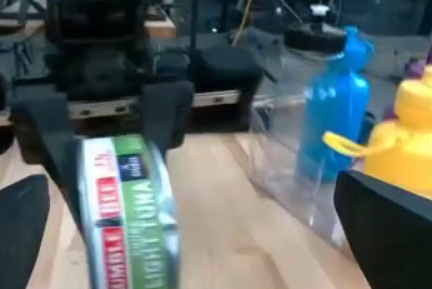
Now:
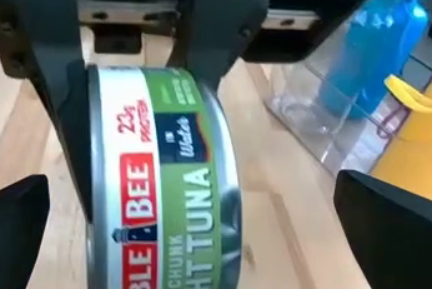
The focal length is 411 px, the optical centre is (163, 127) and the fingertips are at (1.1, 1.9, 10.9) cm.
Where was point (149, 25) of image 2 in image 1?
[120, 115]
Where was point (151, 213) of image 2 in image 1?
[117, 209]
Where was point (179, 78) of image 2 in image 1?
[133, 137]
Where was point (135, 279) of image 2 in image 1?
[112, 251]
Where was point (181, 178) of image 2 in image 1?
[133, 188]
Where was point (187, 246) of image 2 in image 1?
[142, 227]
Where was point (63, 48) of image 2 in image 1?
[61, 133]
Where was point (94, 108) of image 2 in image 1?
[81, 163]
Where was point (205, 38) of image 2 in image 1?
[152, 115]
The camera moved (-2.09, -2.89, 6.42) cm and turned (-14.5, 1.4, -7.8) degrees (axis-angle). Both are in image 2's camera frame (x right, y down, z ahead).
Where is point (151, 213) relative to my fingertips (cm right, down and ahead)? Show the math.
In image 1: (117, 209)
Lens distortion: small
Corrected for the turn = (117, 209) rotated by (14.5, -1.4, 7.8) degrees = (104, 97)
Shift in y = 97 − 213 = -116 px
Pixels from centre = 97 − 127 = -30 px
Depth = (focal length × move down − pixels from centre × move ahead) ÷ shift = (411 × (-2.89) − (-30) × 6.42) ÷ (-116) = (-1187.79 − (-192.6)) ÷ (-116) = -995.19 ÷ (-116) = 8.6 cm
Right of the camera = (x − centre x) × depth ÷ focal length = (151 − 163) × 8.6 ÷ 411 = -0.3 cm
Down from the camera = (y − centre y) × depth ÷ focal length = (213 − 127) × 8.6 ÷ 411 = 1.8 cm
Offset = (right, down, depth) − fingertips = (-0.3, 1.8, 8.6) − (1.1, 1.9, 10.9) = (-1.4, -0.1, -2.3) cm
Between the fingers? yes
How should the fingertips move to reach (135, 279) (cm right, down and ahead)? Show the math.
In image 1: (112, 251)
Lens distortion: small
Corrected for the turn = (112, 251) rotated by (14.5, -1.4, 7.8) degrees = (95, 136)
Shift in y = 136 − 279 = -143 px
Pixels from centre = 136 − 127 = 9 px
Depth = (focal length × move down − pixels from centre × move ahead) ÷ shift = (411 × (-2.89) − 9 × 6.42) ÷ (-143) = (-1187.79 − 57.78) ÷ (-143) = -1245.57 ÷ (-143) = 8.7 cm
Right of the camera = (x − centre x) × depth ÷ focal length = (135 − 163) × 8.7 ÷ 411 = -0.6 cm
Down from the camera = (y − centre y) × depth ÷ focal length = (279 − 127) × 8.7 ÷ 411 = 3.2 cm
Offset = (right, down, depth) − fingertips = (-0.6, 3.2, 8.7) − (1.1, 1.9, 10.9) = (-1.7, 1.3, -2.2) cm
Between the fingers? maybe
